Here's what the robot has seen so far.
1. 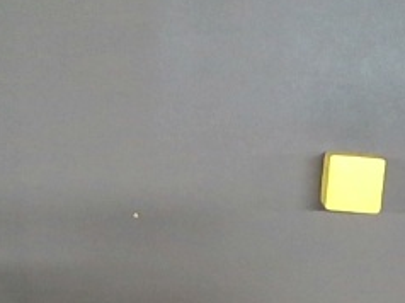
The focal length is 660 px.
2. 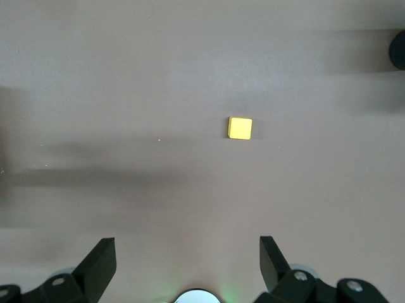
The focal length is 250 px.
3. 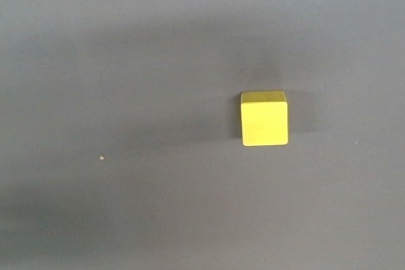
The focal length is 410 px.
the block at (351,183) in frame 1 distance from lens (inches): 23
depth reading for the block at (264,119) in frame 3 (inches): 17
